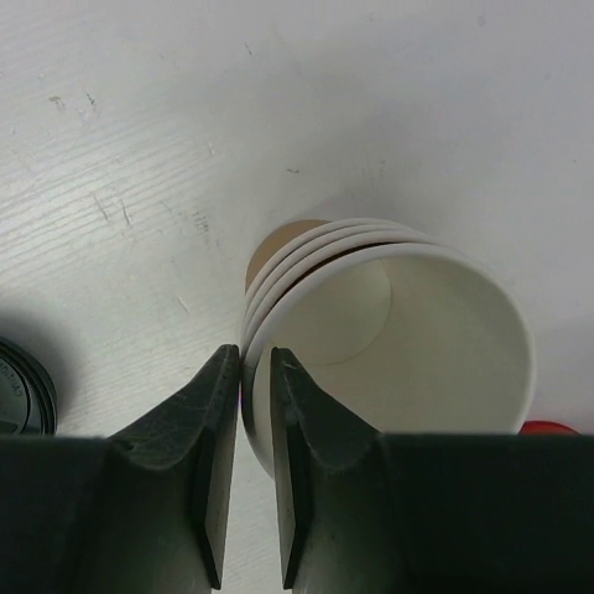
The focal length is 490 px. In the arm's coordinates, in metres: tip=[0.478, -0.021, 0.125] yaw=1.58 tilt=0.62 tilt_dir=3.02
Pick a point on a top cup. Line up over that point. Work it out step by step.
Top cup: pixel (255, 353)
Going straight down, the gripper lands at: (252, 356)
Offset right in the image ≈ 0.000 m
Offset up in the image ≈ 0.005 m
Image right, in the arm's axes = (cos(yaw), sin(yaw)) = (cos(1.58), sin(1.58)) = (-0.009, 1.000)
Image up, in the arm's axes = (-sin(yaw), cos(yaw)) = (-1.000, -0.009)
Move = offset right × image right + offset up × image up = 0.000 × (-0.009, 1.000) + 0.005 × (-1.000, -0.009) = (-0.005, 0.000) m
Goal = tip + move = (0.478, -0.021) + (-0.005, 0.000) = (0.473, -0.021) m
Length of the move = √((-0.005)² + 0.000²) = 0.005 m
Lined up before moving (within 0.02 m)? 0.005 < 0.02, so yes
